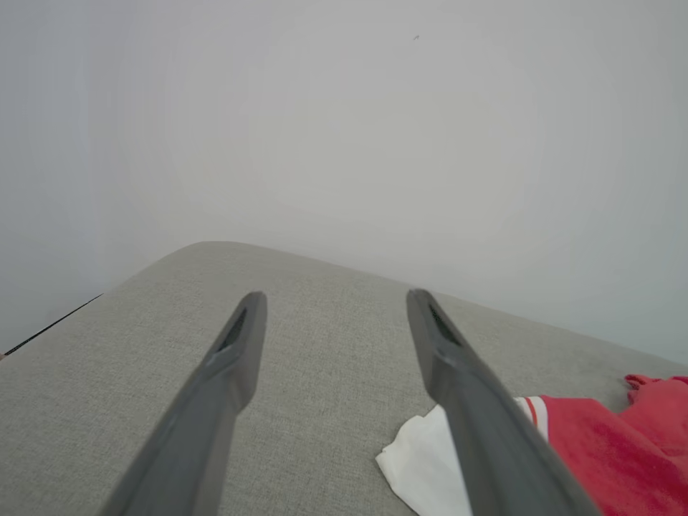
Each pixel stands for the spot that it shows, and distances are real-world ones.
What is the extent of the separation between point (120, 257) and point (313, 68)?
0.594 metres

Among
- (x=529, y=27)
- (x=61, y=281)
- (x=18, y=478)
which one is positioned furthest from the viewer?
(x=61, y=281)

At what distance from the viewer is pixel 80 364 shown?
0.275m

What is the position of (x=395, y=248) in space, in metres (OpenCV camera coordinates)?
(0.097, -0.018, 0.674)

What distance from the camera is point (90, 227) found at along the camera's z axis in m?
0.766

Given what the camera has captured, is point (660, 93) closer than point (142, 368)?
No

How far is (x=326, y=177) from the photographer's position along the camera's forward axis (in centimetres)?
64.7

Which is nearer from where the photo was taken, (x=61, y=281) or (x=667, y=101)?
(x=667, y=101)

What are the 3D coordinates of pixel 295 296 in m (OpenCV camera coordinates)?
(-0.058, 0.046, 0.416)

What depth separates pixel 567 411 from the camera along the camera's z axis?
26.6 centimetres

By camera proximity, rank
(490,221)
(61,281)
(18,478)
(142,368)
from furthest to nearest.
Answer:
(61,281) > (490,221) > (142,368) > (18,478)

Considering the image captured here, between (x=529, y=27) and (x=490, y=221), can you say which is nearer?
(x=529, y=27)

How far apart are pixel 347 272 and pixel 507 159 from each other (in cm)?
33.4

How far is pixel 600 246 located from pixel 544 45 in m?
0.349

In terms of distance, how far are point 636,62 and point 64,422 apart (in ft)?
2.637

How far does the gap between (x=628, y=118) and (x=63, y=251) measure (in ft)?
3.496

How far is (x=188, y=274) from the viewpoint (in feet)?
1.413

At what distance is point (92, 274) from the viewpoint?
81.1cm

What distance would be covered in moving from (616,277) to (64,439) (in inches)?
31.72

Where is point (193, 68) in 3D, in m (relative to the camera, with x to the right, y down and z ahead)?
(-0.264, -0.334, 0.621)

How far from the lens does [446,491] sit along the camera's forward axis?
0.230 meters

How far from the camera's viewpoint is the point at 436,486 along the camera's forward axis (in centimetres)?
23.3

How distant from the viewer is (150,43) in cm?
61.7
